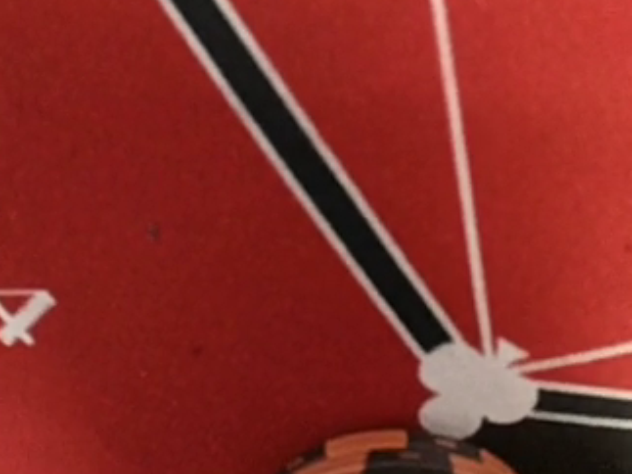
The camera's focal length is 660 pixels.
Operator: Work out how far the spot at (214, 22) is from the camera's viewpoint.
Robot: The camera is 7 centimeters from the spot at (214, 22).
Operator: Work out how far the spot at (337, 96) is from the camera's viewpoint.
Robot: The camera is 7 centimeters from the spot at (337, 96).
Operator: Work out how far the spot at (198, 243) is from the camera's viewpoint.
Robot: The camera is 8 centimeters from the spot at (198, 243).
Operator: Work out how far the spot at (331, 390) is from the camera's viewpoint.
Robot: The camera is 8 centimeters from the spot at (331, 390).
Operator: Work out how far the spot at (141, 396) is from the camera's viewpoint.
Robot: The camera is 9 centimeters from the spot at (141, 396).
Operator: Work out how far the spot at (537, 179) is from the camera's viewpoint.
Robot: The camera is 7 centimeters from the spot at (537, 179).
